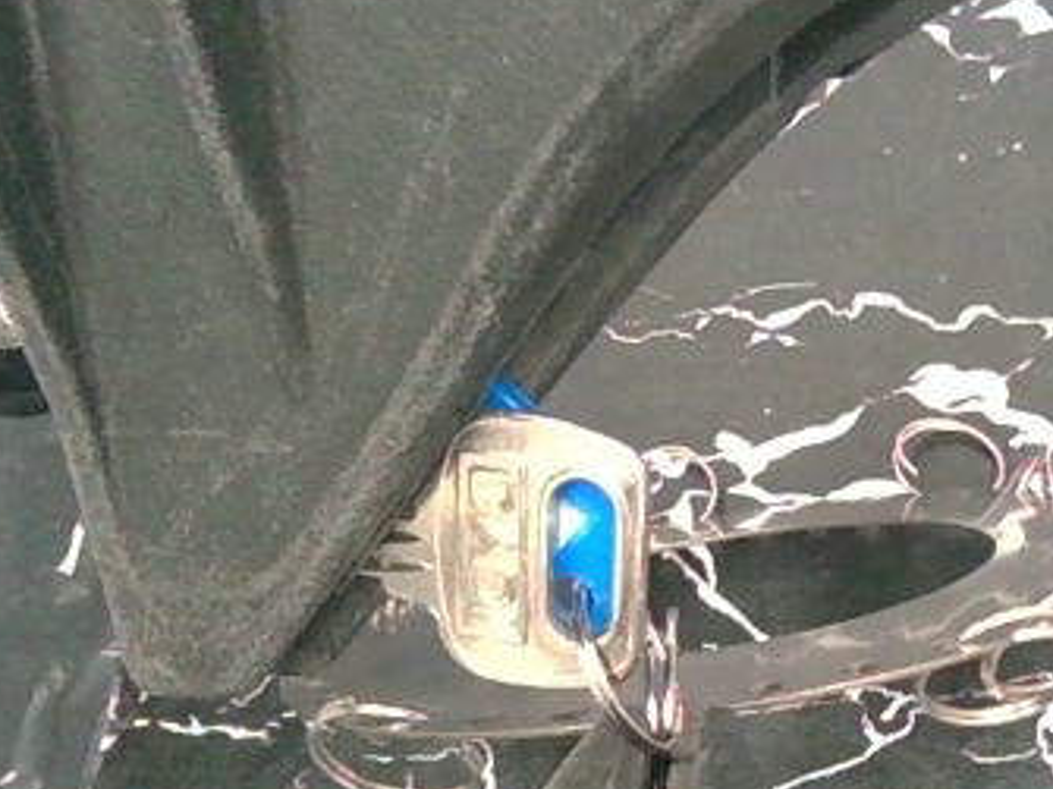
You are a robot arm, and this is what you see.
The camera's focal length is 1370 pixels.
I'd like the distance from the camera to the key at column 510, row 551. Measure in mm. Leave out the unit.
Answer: 120
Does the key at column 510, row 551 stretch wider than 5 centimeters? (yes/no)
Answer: no
